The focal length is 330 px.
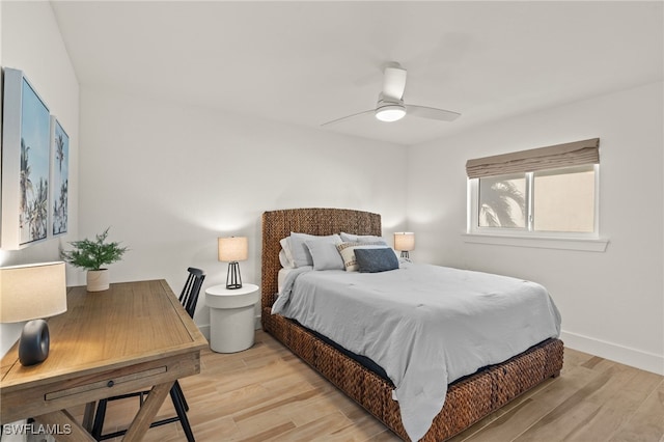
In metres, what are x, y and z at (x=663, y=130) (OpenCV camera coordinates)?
(2.85, -0.78, 2.83)

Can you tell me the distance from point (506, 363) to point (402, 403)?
919mm

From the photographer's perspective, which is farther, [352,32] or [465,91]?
[465,91]

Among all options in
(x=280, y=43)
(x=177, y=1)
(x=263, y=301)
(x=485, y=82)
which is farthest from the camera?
(x=263, y=301)

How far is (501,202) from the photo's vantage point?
421cm

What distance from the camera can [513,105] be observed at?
11.2ft

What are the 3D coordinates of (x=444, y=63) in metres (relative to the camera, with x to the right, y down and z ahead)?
(0.85, -1.19, 2.50)

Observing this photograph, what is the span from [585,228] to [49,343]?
429cm

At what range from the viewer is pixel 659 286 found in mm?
2865

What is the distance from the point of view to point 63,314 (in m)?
1.68

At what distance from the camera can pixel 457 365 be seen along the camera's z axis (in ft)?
6.35

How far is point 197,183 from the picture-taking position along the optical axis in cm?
354

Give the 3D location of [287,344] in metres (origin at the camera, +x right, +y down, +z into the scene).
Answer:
(-0.44, 1.24, 3.28)

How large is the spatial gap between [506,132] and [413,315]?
300cm

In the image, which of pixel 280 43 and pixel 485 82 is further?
pixel 485 82

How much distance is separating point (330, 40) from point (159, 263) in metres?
2.63

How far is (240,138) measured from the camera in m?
3.80

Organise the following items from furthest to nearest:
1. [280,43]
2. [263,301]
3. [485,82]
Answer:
[263,301]
[485,82]
[280,43]

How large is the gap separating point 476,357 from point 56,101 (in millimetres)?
3097

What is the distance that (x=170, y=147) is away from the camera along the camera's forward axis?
3.40 metres

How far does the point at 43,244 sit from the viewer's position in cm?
181

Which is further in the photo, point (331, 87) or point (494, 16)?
point (331, 87)

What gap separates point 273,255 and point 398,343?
2.20 m
